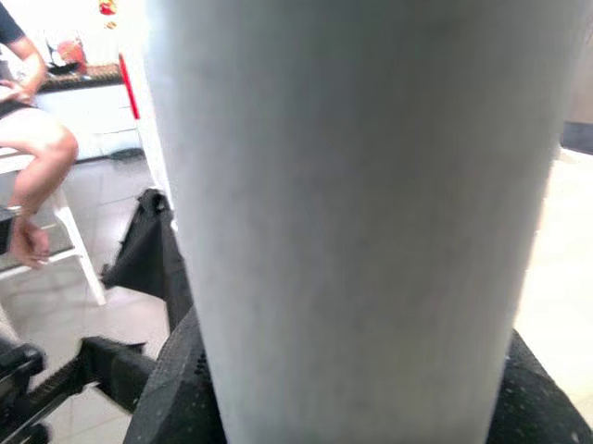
The photo places the surface at (224, 400) at a depth of 6cm.
The range offset of the surface at (19, 422) beyond the surface at (346, 250) is 13cm.
From the lens, the surface at (301, 307) is about 5cm away.
The Euclidean distance from the surface at (293, 257) to the surface at (224, 400) measures 3cm.
As the crow flies, the surface at (169, 81) to the surface at (346, 250) is 3cm.
The direct distance between the surface at (19, 422) and the surface at (301, 307) works out to 20cm.
The z-distance from the camera to the surface at (293, 257) is 5cm.
